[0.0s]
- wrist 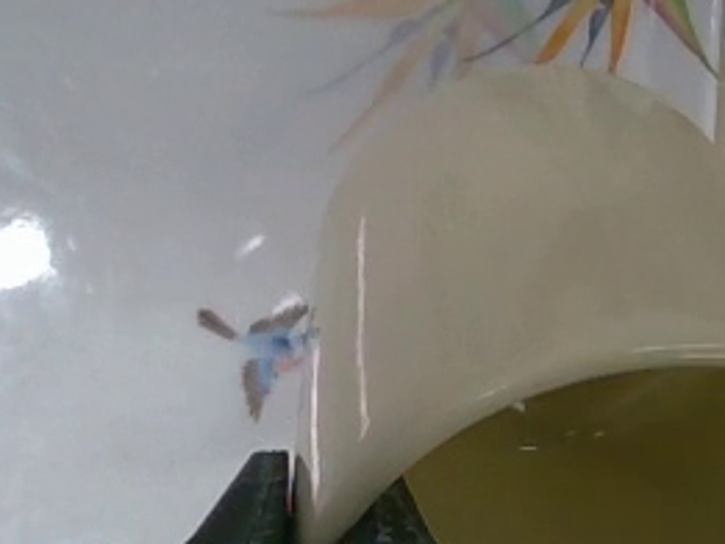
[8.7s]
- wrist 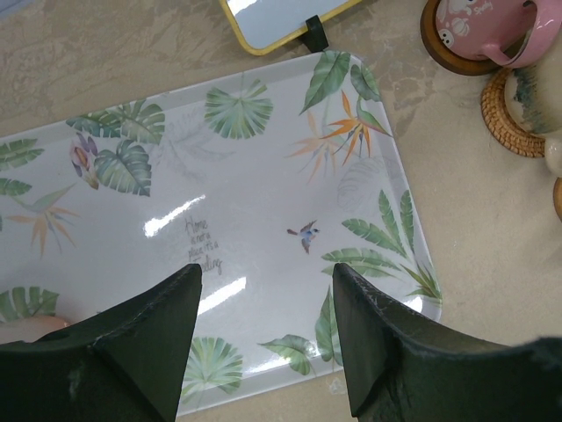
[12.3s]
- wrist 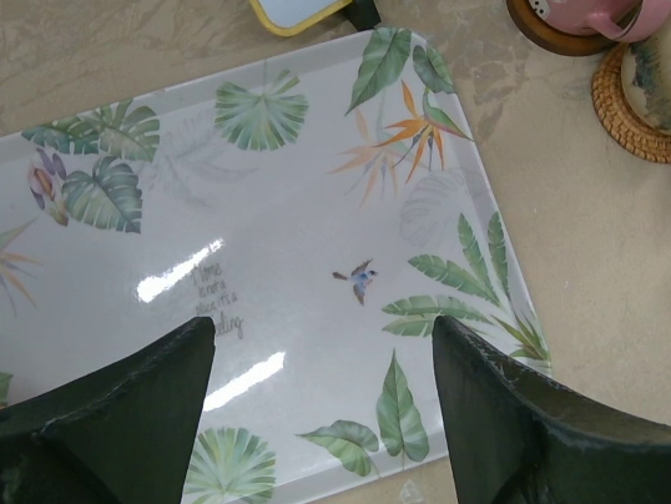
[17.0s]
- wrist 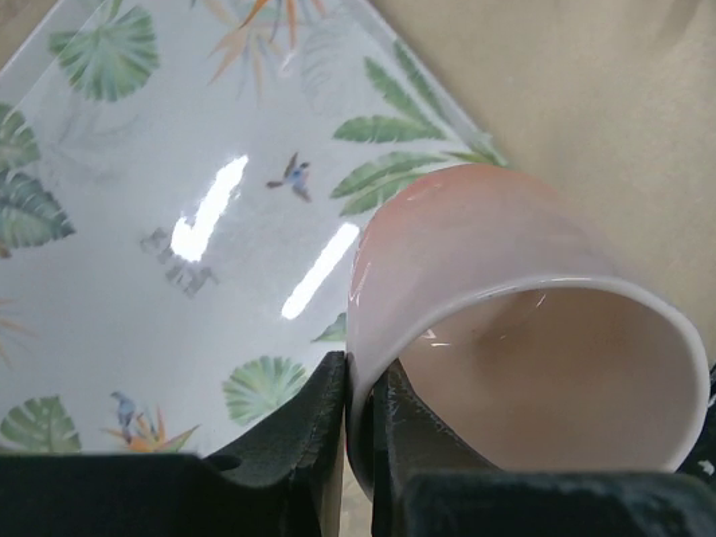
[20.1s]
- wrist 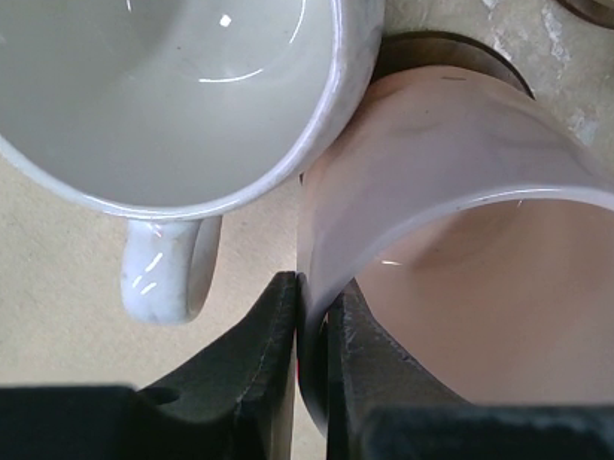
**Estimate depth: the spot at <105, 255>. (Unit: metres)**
0.240 m

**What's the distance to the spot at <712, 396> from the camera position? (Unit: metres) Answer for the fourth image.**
0.360 m

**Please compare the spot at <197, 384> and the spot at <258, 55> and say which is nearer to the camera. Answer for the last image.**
The spot at <197, 384>

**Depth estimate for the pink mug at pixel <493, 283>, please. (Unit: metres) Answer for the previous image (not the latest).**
0.102 m

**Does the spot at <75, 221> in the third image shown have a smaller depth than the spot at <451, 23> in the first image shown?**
Nope

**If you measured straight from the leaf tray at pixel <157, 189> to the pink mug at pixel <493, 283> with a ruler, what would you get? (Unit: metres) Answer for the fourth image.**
0.318 m

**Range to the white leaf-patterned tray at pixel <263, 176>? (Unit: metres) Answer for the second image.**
0.350 m

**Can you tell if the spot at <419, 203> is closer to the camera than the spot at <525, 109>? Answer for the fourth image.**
Yep

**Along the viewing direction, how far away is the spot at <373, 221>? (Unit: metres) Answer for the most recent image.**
0.113 m

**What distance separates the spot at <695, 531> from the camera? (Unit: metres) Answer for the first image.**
0.167 m

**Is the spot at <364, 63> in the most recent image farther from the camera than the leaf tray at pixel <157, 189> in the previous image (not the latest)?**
Nope

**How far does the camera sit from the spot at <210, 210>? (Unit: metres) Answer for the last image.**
0.121 m

